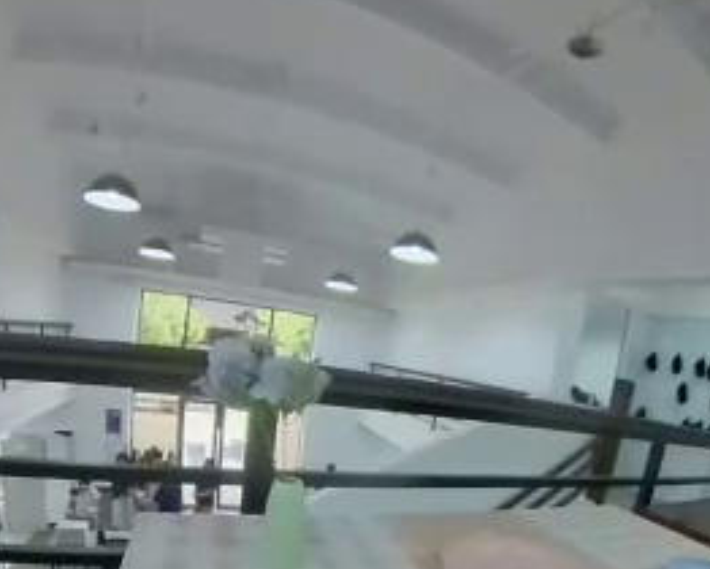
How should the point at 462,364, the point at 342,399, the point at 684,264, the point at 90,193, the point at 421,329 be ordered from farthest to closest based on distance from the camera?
the point at 421,329 > the point at 462,364 > the point at 90,193 > the point at 684,264 > the point at 342,399

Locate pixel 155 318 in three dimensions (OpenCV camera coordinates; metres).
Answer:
(-3.030, 0.374, 6.310)

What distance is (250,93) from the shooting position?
4111mm

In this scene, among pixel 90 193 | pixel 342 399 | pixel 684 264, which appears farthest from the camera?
pixel 90 193

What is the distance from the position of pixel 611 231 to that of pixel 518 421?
10.991ft

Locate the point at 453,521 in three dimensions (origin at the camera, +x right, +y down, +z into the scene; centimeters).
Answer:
(18.5, 45.7, 69.2)

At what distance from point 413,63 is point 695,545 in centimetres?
385.3

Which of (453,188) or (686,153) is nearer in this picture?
(686,153)

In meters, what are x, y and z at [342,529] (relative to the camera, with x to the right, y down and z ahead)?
(-0.035, 0.403, 0.610)

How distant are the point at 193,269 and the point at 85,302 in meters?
1.678

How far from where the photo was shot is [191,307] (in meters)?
6.469

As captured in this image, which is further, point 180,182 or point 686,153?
point 180,182

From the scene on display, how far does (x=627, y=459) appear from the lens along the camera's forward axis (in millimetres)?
2754

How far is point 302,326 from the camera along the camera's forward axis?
21.171 feet

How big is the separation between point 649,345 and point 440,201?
3.146 meters

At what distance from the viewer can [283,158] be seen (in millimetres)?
4933

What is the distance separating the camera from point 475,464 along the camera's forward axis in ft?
7.955

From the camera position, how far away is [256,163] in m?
5.053

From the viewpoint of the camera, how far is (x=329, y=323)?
21.136ft

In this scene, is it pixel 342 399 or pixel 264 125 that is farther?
pixel 264 125

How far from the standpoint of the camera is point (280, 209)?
5797 mm

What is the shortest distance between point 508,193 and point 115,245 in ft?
17.864

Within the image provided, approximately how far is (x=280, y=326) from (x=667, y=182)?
5291 millimetres
